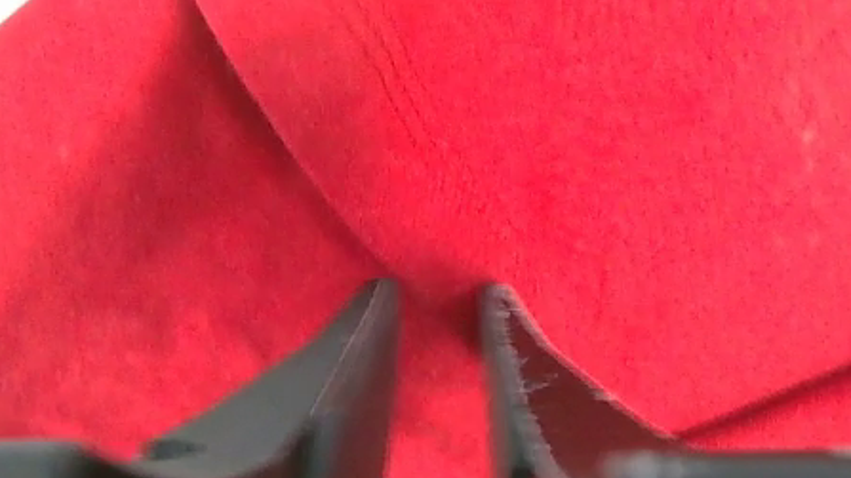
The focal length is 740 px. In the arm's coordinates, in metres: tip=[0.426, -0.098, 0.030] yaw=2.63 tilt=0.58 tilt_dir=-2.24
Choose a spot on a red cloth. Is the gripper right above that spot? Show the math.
Red cloth: pixel (663, 23)
Where the gripper would land: (435, 278)
Gap right in the picture ≈ 0.049 m
Gap up in the picture ≈ 0.052 m
Picture right, in the arm's axes = (cos(yaw), sin(yaw)) = (cos(2.63), sin(2.63)) = (-0.872, 0.490)
Picture up, in the arm's axes = (-sin(yaw), cos(yaw)) = (-0.490, -0.872)
Move = gap right × picture right + gap up × picture up = 0.049 × (-0.872, 0.490) + 0.052 × (-0.490, -0.872) = (-0.068, -0.021) m
Target = tip + move = (0.426, -0.098) + (-0.068, -0.021) = (0.358, -0.119) m
Distance to move = √((-0.068)² + (-0.021)²) = 0.071 m
Lined up (within 0.02 m)? 0.071 ≥ 0.02, so no
